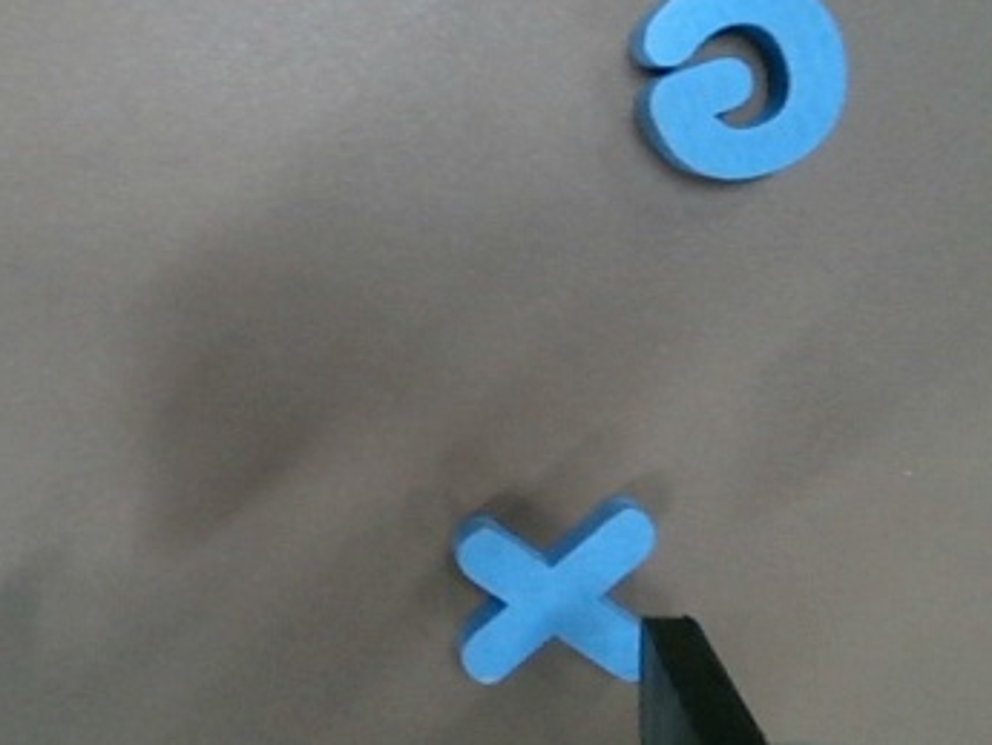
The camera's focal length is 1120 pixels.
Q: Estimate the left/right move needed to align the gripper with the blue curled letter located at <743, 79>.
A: 2.6 inches to the right.
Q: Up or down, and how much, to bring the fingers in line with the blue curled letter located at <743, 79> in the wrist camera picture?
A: 3.2 inches up.
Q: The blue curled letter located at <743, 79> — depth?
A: 6.7 inches.
